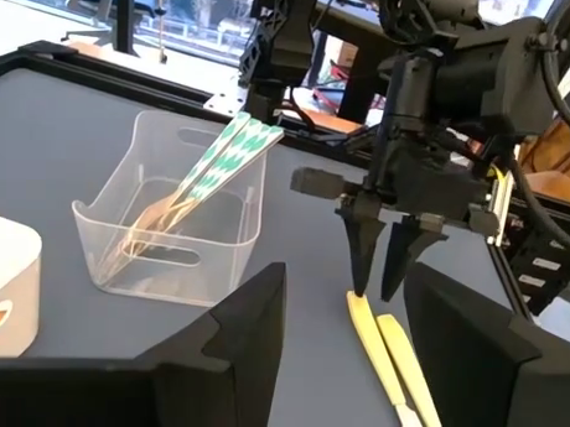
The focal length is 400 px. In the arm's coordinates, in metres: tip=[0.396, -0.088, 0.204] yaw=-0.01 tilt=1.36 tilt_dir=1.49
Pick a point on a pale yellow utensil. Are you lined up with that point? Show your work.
Pale yellow utensil: at (398, 345)
Spot straight below the gripper: below the image
Gap right in the image ≈ 0.128 m
Gap up in the image ≈ 0.147 m
Image right, in the arm's axes = (cos(yaw), sin(yaw)) = (cos(-0.01), sin(-0.01)) = (1.000, -0.010)
Image up, in the arm's axes = (-sin(yaw), cos(yaw)) = (0.010, 1.000)
Move = gap right · image right + gap up · image up = 0.128 · (1.000, -0.010) + 0.147 · (0.010, 1.000) = (0.129, 0.146) m
Goal = tip + move = (0.396, -0.088) + (0.129, 0.146) = (0.525, 0.058) m
Length of the move = √(0.129² + 0.146²) = 0.195 m
Lined up (within 0.02 m)? 0.195 ≥ 0.02, so no
